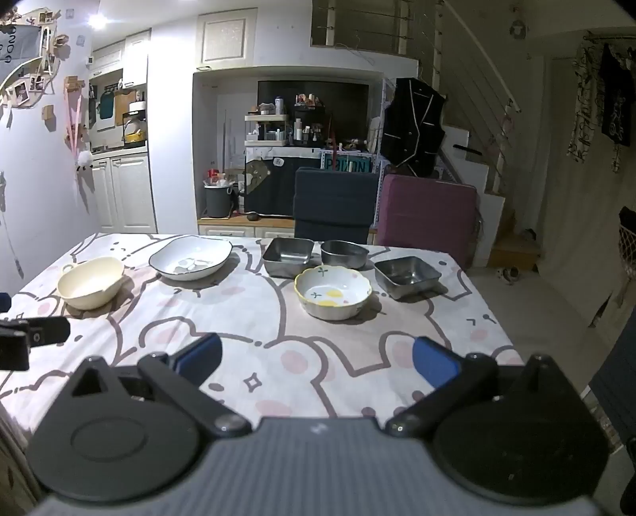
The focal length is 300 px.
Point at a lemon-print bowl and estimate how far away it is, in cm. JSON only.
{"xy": [330, 293], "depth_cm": 62.1}
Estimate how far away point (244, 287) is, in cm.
63.1
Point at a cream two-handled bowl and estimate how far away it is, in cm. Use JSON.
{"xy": [87, 285], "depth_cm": 56.6}
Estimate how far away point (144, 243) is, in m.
0.799
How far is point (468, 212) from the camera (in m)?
2.132
